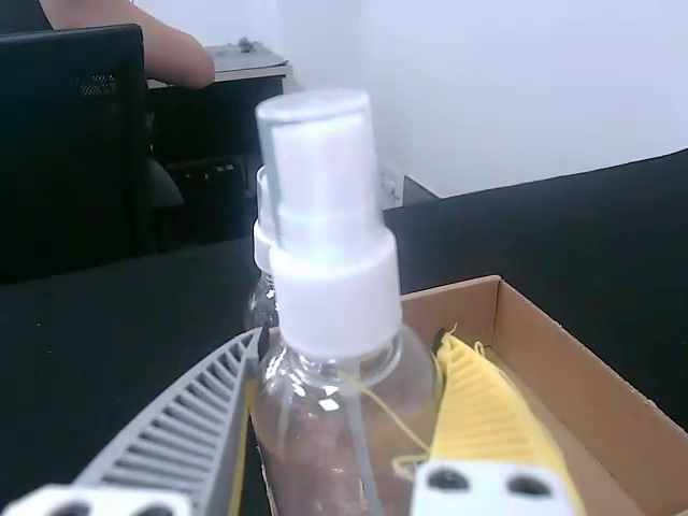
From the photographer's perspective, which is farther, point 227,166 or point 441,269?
point 227,166

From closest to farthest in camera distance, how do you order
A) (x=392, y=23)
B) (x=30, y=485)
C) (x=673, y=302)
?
(x=30, y=485), (x=673, y=302), (x=392, y=23)

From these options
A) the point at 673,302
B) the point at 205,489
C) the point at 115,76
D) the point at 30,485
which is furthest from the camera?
the point at 115,76

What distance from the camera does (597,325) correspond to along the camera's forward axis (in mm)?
333

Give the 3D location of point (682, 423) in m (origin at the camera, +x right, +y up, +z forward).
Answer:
(0.185, -0.090, 0.256)

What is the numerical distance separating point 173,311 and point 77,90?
0.358 meters

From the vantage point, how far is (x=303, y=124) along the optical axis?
0.260ft

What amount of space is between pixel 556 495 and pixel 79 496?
0.070 meters

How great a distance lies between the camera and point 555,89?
2.815ft

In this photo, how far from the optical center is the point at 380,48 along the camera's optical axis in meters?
1.361

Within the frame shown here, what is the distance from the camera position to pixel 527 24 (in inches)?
34.34

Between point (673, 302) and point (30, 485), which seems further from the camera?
point (673, 302)

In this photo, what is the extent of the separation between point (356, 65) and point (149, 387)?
1.366m

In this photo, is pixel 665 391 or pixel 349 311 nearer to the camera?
pixel 349 311

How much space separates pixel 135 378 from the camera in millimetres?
307

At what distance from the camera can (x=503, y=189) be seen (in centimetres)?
55.8

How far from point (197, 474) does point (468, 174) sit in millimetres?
1177

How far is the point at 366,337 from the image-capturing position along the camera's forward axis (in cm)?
9.4

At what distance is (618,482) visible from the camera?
0.229 m

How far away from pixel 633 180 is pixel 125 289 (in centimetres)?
55.5

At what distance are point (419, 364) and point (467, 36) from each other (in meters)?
1.075

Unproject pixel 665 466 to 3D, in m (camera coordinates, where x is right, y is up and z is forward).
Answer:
(0.142, -0.091, 0.207)

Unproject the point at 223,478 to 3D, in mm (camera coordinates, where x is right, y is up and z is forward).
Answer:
(-19, -39, 85)
